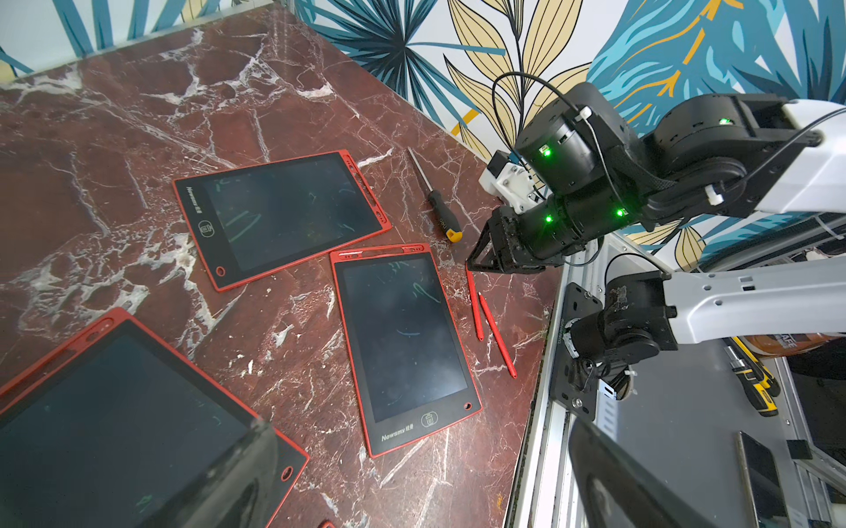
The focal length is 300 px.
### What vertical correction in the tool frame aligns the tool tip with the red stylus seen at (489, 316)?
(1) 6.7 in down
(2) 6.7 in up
(1)

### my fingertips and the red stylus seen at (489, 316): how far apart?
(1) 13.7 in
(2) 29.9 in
(1)

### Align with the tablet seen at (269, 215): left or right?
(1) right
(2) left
(2)

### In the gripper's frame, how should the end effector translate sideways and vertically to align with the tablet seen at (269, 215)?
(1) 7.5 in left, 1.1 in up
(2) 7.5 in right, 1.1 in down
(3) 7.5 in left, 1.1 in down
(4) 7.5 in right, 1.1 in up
(3)

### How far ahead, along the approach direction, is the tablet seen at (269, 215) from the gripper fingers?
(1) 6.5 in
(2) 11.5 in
(2)

